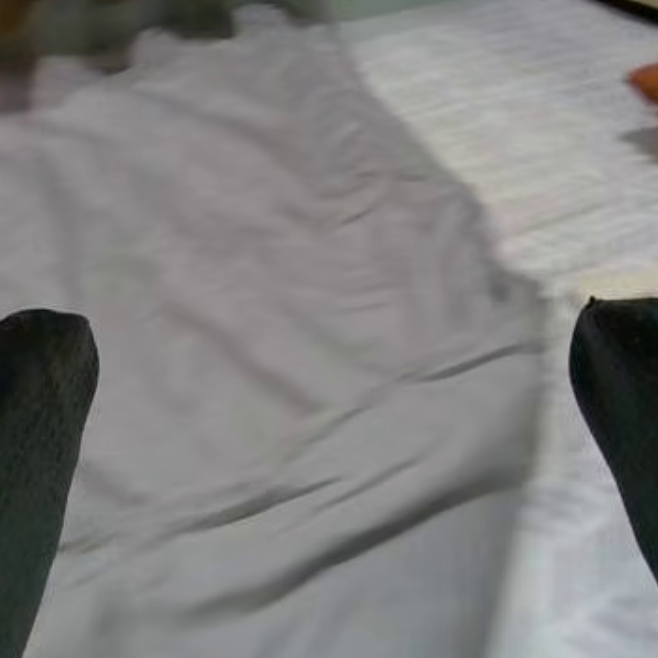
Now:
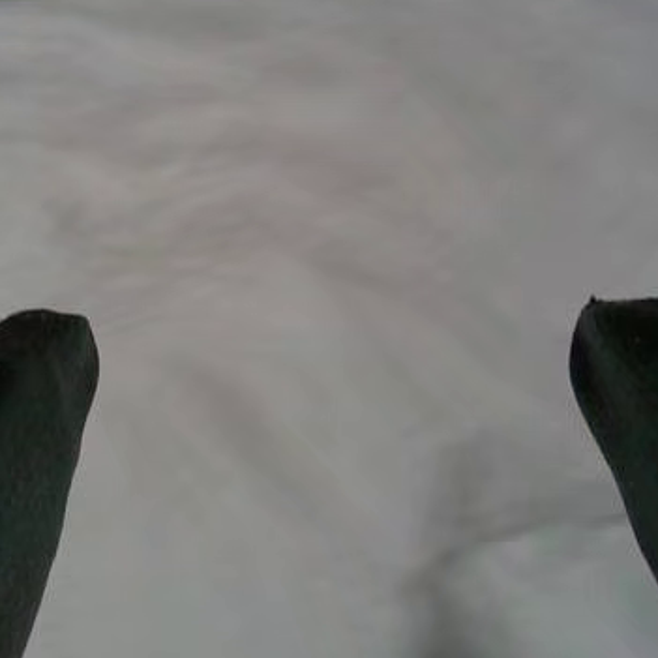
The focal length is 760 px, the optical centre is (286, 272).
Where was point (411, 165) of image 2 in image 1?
[8, 280]
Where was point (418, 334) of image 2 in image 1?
out of view
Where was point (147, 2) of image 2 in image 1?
out of view
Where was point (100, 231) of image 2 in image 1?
out of view
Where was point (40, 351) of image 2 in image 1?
on the gripper
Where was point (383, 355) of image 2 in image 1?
out of view
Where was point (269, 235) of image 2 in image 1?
out of view
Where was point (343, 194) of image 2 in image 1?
out of view
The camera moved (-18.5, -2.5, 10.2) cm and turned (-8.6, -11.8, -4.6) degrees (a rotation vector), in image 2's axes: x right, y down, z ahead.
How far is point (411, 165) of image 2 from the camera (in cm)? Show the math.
Match in image 1: (8, 280)
Lens distortion: small
With the camera's turn undone = (8, 280) rotated by (8.6, 11.8, 4.6) degrees = (178, 152)
Parallax in x = 178 - 411 = -233 px
Pixels from centre = 178 - 286 = -108 px
Depth = (focal length · move right - pixels from centre · move ahead) / parallax = (760 · (-18.5) - (-108) · 10.2) / (-233) = (-14060 - (-1101.6)) / (-233) = -12958.4 / (-233) = 55.6 cm
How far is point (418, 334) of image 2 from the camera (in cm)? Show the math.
Match in image 1: out of view, so can't triangulate
Estimated depth ≈ 43.7 cm
